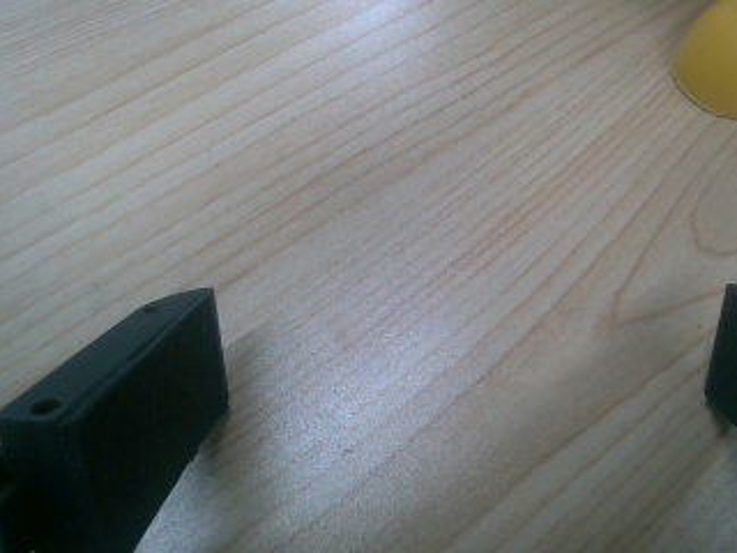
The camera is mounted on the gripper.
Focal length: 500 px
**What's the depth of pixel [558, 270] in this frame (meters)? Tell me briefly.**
Looks like 0.107 m.

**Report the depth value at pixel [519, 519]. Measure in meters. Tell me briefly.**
About 0.087 m.

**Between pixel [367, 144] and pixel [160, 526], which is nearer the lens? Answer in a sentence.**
Pixel [160, 526] is nearer.

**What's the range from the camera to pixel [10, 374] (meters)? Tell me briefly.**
About 0.107 m from the camera.

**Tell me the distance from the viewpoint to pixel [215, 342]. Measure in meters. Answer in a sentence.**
That's 0.085 m.

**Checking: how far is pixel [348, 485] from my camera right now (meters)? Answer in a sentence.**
It's 0.092 m away.

